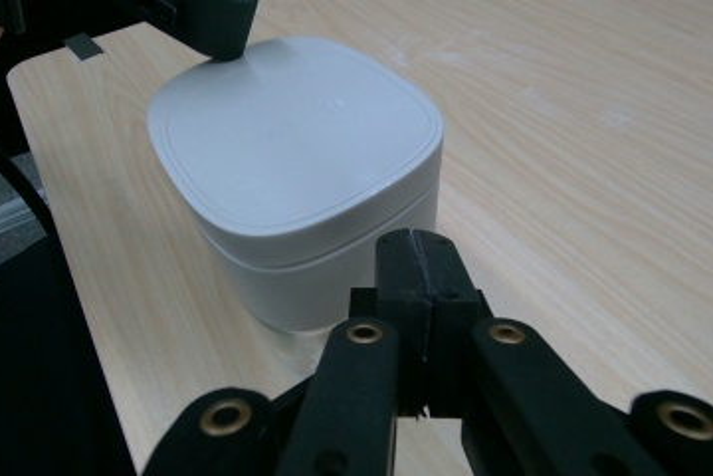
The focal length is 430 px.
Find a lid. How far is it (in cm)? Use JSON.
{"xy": [296, 133], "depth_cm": 12.0}
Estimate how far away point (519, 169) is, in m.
0.270
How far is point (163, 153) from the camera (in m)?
0.117
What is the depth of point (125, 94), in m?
0.338
